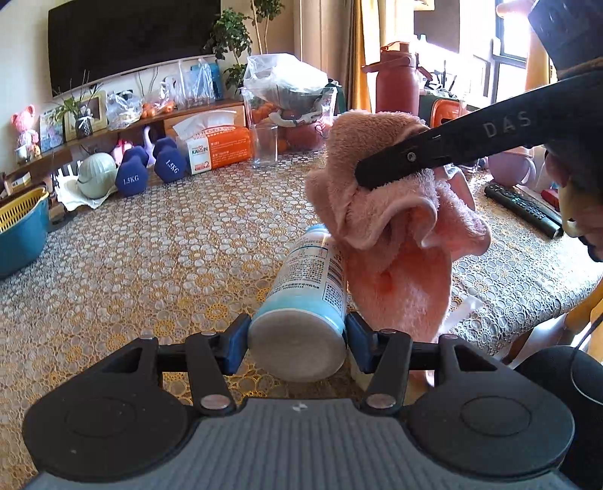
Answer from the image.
**which of the remote at (524, 209) and pixel (536, 242) does the camera see from farther away**
the remote at (524, 209)

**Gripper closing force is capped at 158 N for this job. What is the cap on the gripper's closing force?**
158 N

**In this picture, how far from the camera is the tissue box at (219, 145)? In inches, please.**
around 19.3 inches

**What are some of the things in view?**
Bottle, pink cloth, dumbbells, tissue pack, drinking glass, television, plants, gripper

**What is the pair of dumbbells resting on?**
The patterned tablecloth

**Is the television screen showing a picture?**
No, the screen is dark.

